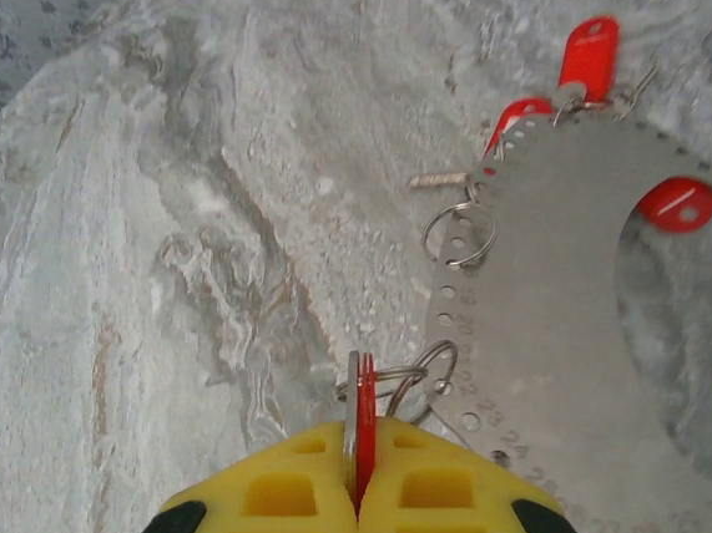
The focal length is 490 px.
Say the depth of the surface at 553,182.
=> Roughly 18.0 centimeters from the viewpoint.
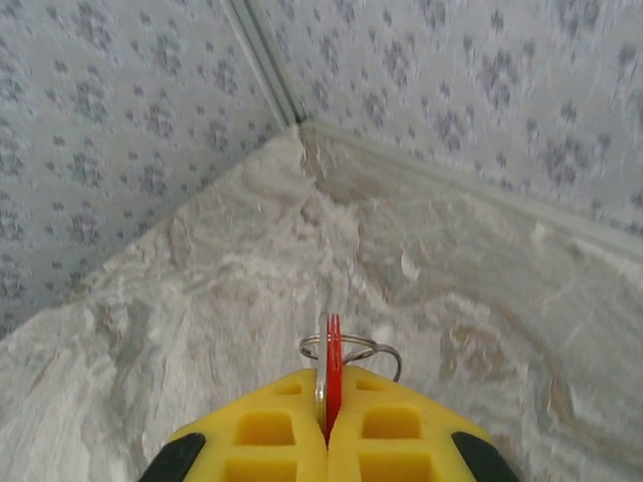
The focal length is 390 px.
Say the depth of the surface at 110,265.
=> Roughly 51.8 centimeters from the viewpoint.
